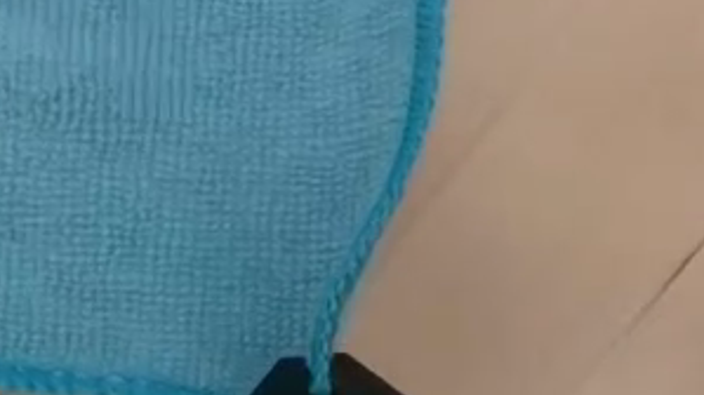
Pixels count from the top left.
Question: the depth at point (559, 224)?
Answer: About 143 millimeters

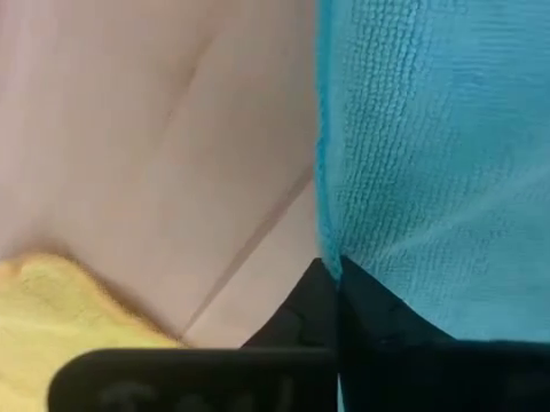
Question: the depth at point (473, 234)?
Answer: About 110 millimeters

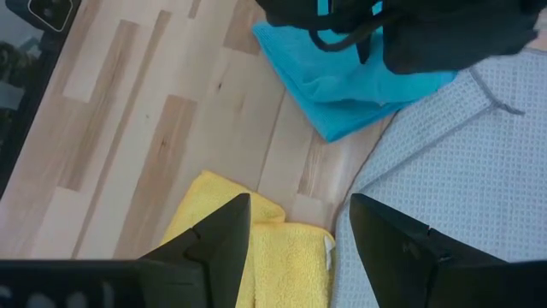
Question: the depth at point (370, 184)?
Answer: About 314 millimeters

